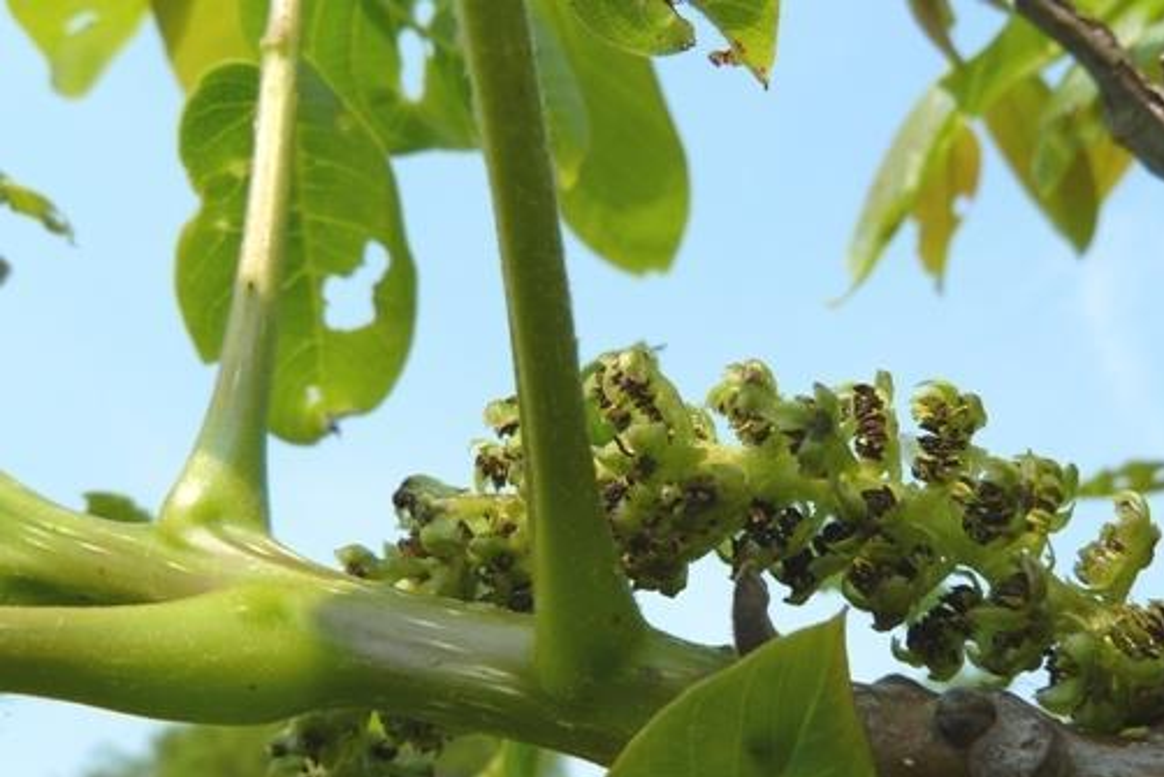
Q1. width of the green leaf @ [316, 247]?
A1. about 28 mm

